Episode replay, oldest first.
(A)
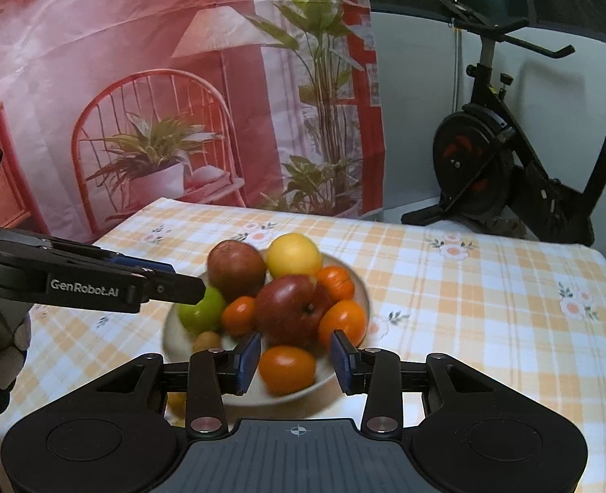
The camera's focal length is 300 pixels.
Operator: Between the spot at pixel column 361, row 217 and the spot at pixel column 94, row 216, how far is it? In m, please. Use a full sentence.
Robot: The vector from the spot at pixel column 94, row 216 to the spot at pixel column 361, row 217 has a length of 0.85 m.
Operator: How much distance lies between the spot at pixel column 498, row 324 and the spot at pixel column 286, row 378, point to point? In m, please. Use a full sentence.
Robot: The spot at pixel column 286, row 378 lies at a distance from the spot at pixel column 498, row 324 of about 0.20 m.
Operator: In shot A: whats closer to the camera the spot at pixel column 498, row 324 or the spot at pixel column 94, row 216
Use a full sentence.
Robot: Of the spot at pixel column 498, row 324 and the spot at pixel column 94, row 216, nearest the camera position is the spot at pixel column 498, row 324.
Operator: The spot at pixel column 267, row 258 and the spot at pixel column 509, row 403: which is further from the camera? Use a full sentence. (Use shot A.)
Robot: Checking the spot at pixel column 267, row 258 against the spot at pixel column 509, row 403, the farther from the camera turns out to be the spot at pixel column 267, row 258.
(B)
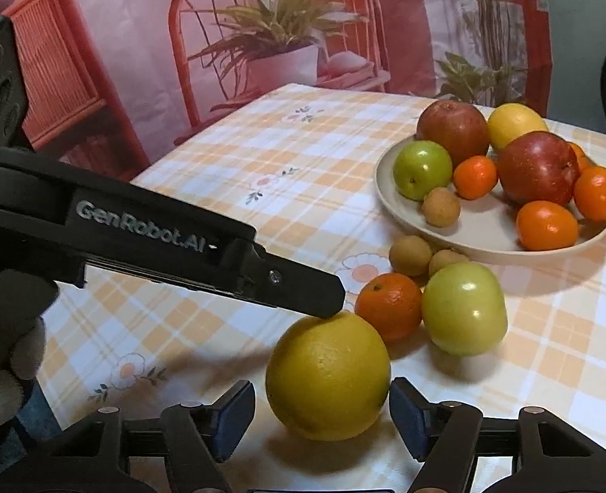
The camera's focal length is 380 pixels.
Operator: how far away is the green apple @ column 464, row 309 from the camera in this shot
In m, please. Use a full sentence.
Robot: The green apple @ column 464, row 309 sits 0.16 m from the camera.
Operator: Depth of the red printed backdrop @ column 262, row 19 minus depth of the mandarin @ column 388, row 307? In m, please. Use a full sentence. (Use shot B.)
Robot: The depth of the red printed backdrop @ column 262, row 19 exceeds that of the mandarin @ column 388, row 307 by 0.43 m.
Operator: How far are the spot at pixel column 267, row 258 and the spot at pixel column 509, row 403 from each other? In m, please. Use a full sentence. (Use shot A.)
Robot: distance from the spot at pixel column 267, row 258 to the spot at pixel column 509, row 403 is roughly 0.26 m
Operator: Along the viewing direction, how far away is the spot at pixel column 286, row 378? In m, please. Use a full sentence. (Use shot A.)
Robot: The distance between the lens and the spot at pixel column 286, row 378 is 0.20 m.
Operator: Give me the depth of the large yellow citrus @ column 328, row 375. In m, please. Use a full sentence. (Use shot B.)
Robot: The large yellow citrus @ column 328, row 375 is at a depth of 0.12 m.
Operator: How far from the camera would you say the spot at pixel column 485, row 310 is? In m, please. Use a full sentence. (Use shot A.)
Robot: Seen from the camera, the spot at pixel column 485, row 310 lies at a depth of 0.25 m.
